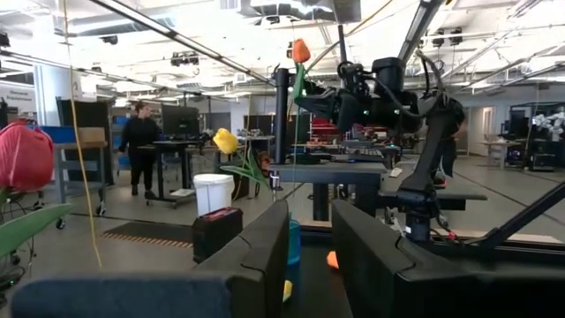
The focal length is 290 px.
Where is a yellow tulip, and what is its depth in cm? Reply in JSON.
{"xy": [224, 140], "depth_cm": 50.7}
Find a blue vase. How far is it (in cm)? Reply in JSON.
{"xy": [297, 256], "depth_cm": 61.8}
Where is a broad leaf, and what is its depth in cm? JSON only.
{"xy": [18, 230], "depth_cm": 18.1}
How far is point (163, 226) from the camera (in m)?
3.304
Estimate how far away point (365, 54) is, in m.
4.896
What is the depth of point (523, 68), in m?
5.210
